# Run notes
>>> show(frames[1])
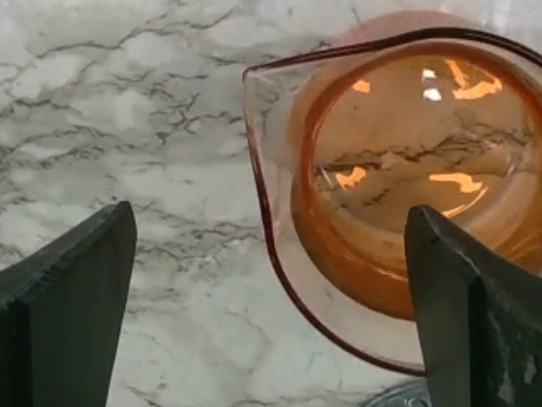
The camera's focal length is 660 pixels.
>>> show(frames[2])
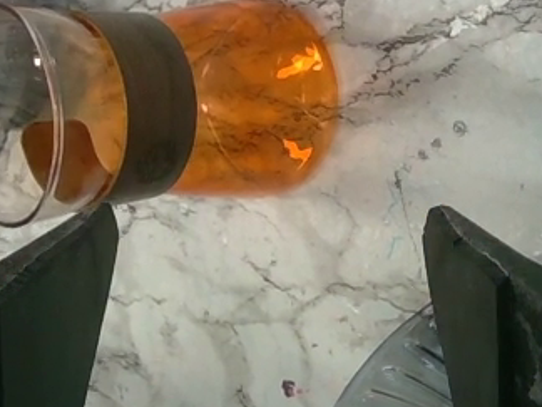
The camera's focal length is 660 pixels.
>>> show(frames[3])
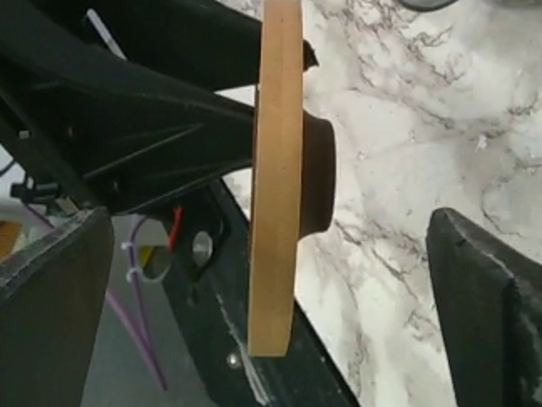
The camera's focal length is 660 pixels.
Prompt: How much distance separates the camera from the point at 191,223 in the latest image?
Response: 59.8 centimetres

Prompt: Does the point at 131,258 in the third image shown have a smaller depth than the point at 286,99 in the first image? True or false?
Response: False

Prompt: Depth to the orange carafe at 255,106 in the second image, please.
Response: 24.7 centimetres

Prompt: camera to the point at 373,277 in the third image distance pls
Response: 42.2 centimetres

